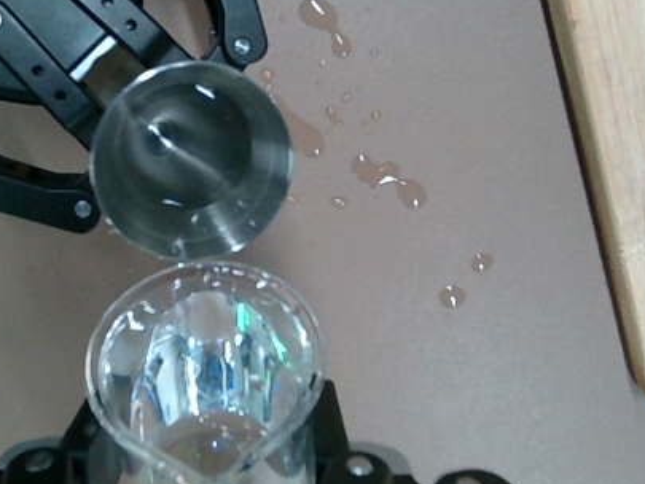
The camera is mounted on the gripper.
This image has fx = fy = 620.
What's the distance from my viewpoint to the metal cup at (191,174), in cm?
Approx. 13.7 centimeters.
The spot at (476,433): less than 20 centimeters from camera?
No.
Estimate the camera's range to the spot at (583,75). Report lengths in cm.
Approx. 26.2 centimeters.
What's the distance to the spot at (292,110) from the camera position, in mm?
Approx. 268 millimeters.
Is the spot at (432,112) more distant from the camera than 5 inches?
Yes.
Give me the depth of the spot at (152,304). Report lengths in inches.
Approx. 6.0 inches.
